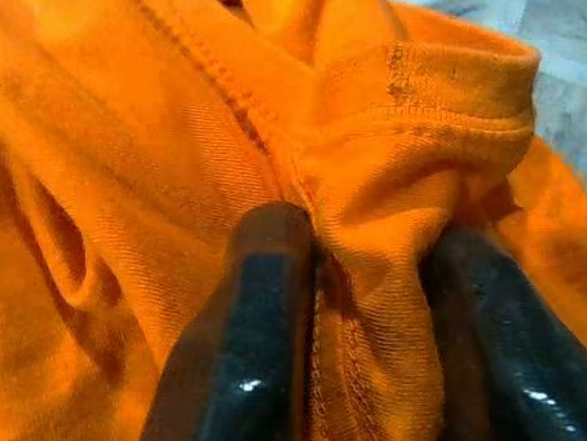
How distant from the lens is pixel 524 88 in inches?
3.61

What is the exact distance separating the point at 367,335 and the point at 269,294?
1.7cm

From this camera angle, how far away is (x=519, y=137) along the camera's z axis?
3.56 inches

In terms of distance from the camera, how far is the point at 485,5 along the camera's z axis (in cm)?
121.2

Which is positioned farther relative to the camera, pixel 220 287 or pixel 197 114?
pixel 197 114

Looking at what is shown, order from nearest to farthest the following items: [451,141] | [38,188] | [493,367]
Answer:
[493,367]
[451,141]
[38,188]

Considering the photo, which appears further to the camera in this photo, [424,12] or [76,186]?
[424,12]

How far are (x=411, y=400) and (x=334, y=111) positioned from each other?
0.167 feet

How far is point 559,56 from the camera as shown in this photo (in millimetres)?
1127

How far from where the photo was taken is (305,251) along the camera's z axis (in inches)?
3.18

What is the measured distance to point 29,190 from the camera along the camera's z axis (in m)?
0.109

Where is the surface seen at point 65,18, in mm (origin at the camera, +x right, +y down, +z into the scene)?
(-50, -44, 117)

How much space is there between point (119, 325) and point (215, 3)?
0.240ft

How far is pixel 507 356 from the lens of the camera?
2.36 inches

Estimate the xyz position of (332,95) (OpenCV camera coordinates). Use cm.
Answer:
(0.7, -2.3, 9.5)

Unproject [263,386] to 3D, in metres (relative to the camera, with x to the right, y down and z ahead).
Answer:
(-0.003, 0.018, 0.059)

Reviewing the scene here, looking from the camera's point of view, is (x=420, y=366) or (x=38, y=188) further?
(x=38, y=188)

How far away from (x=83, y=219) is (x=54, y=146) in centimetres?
1.7

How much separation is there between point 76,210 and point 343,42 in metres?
0.060

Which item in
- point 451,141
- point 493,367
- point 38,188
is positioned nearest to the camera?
point 493,367

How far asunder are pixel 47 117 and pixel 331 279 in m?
0.066

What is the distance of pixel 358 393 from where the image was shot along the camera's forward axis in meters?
0.075

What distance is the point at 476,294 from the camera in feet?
0.225
